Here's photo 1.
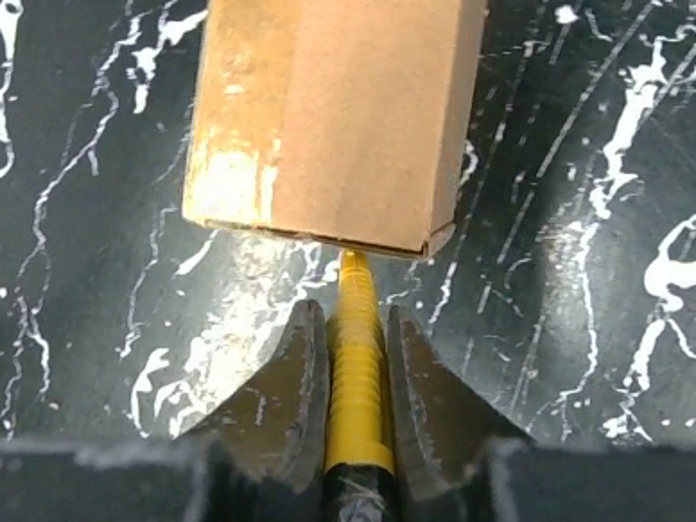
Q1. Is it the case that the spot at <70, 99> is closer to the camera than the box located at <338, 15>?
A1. no

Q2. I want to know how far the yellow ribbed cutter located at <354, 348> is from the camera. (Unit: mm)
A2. approximately 124mm

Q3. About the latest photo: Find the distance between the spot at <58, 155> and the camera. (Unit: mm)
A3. approximately 298mm

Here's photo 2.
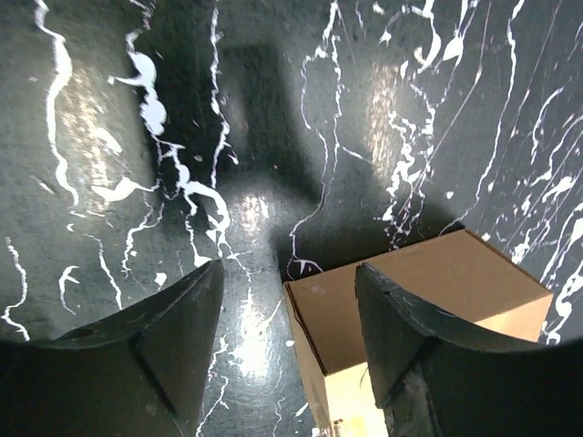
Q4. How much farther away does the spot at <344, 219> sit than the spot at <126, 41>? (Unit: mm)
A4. approximately 63mm

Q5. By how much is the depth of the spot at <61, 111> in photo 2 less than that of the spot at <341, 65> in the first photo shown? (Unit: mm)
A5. 39mm

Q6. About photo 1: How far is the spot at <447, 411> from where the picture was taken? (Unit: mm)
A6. approximately 90mm

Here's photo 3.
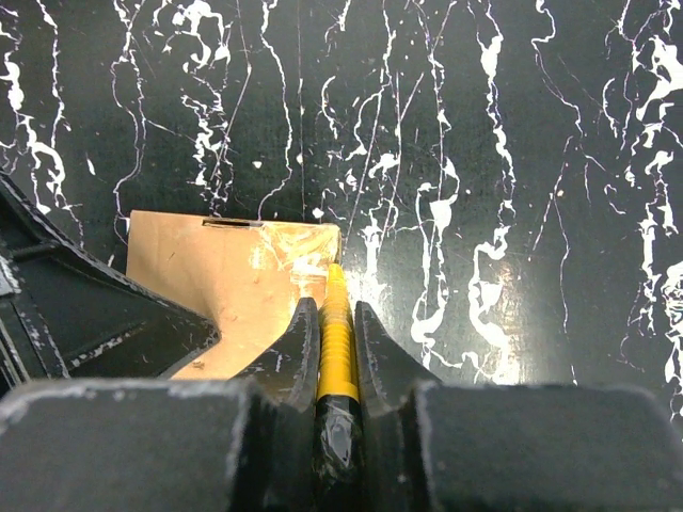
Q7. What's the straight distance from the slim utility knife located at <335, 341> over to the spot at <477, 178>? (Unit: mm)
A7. approximately 198mm

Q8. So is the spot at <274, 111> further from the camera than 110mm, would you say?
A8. yes

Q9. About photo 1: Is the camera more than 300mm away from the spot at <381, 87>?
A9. no

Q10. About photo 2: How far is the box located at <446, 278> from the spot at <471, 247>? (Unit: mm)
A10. approximately 30mm

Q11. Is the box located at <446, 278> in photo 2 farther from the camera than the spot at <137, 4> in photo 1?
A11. no

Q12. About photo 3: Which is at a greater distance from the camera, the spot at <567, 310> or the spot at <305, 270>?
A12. the spot at <567, 310>

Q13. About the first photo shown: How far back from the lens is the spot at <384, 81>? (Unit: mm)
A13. approximately 161mm

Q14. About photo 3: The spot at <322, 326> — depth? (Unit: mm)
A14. approximately 127mm

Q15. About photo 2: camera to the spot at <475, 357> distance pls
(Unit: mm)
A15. approximately 53mm

